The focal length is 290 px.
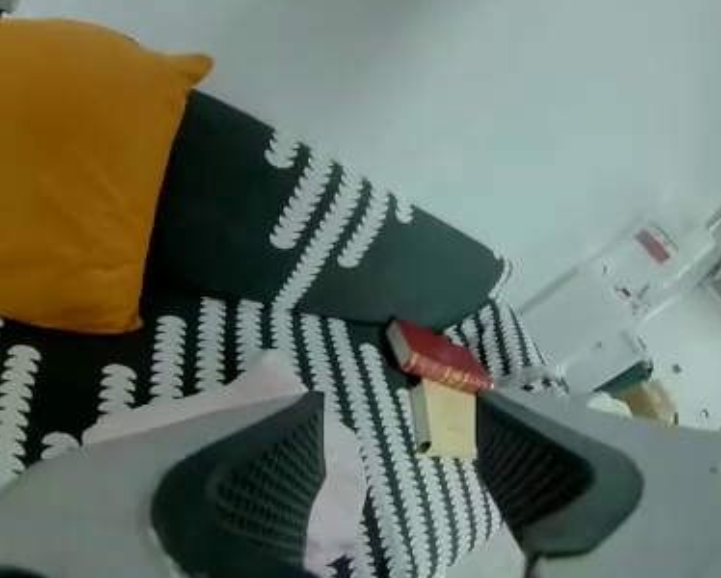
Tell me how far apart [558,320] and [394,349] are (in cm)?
86.1

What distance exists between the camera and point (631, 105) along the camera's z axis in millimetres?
468

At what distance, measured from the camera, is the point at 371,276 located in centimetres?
62.7

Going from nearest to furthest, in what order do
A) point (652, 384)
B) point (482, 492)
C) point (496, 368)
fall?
point (482, 492)
point (496, 368)
point (652, 384)

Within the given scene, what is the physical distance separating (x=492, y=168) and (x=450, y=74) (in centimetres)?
24.5

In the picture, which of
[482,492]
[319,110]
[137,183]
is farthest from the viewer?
[482,492]

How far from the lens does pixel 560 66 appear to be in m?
0.39

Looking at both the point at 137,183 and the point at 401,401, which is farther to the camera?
the point at 401,401

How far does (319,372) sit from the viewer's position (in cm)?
56.3

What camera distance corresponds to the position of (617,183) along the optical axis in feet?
2.26

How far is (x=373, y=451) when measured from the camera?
0.51 meters

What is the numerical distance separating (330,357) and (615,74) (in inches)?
35.96

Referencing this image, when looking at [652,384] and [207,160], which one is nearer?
[207,160]

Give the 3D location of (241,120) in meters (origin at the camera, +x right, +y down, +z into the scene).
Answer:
(-0.182, -0.243, 0.380)

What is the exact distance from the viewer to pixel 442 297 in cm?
78.2

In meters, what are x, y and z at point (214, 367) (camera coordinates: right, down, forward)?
(-0.239, 0.130, 0.462)

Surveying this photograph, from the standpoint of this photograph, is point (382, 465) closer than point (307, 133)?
No

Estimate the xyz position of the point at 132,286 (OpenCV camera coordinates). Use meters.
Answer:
(-0.327, 0.003, 0.372)

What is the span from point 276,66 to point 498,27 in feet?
1.19

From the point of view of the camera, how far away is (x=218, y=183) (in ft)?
1.30

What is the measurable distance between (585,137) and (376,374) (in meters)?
0.77

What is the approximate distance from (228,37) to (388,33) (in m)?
0.23

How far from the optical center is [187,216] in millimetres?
408
